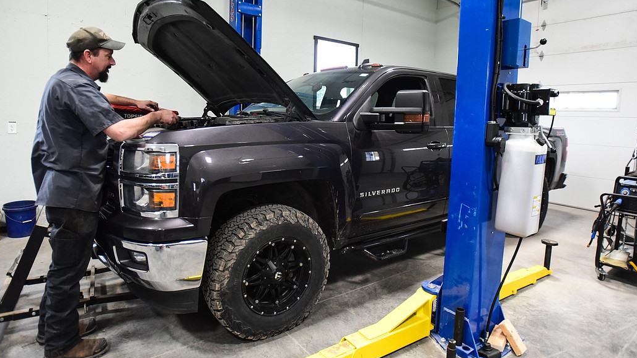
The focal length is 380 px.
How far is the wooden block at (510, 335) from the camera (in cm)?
217.2
